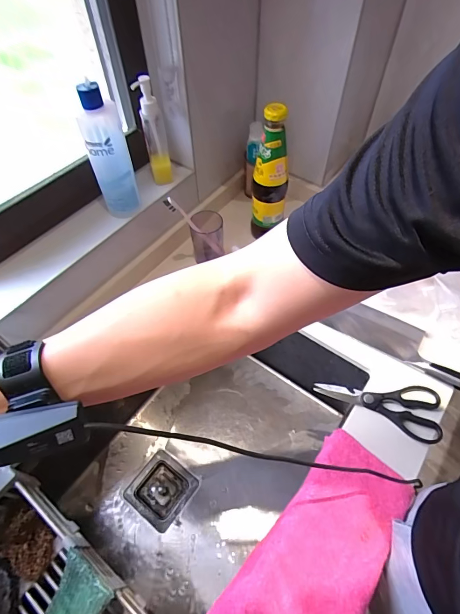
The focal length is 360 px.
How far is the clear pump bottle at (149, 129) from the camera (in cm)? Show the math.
Opposite edges: (139, 75), (167, 184)
Real size across the line of sight ≈ 20.0 cm
Size in the image = √((167 − 139)² + (184 − 75)²) = 113 px
Distance = focal length × real size ÷ size in the image = 360 × 20.0 ÷ 113 = 63.7 cm
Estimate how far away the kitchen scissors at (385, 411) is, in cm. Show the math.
Opposite edges: (317, 383), (439, 442)
Real size across the line of sight ≈ 22.0 cm
Size in the image = √((439 − 317)² + (442 − 383)²) = 136 px
Distance = focal length × real size ÷ size in the image = 360 × 22.0 ÷ 136 = 58.2 cm
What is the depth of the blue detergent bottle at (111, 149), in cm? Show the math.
Opposite edges: (87, 80), (125, 217)
Real size across the line of sight ≈ 23.4 cm
Size in the image = √((125 − 87)² + (217 − 80)²) = 142 px
Distance = focal length × real size ÷ size in the image = 360 × 23.4 ÷ 142 = 59.3 cm
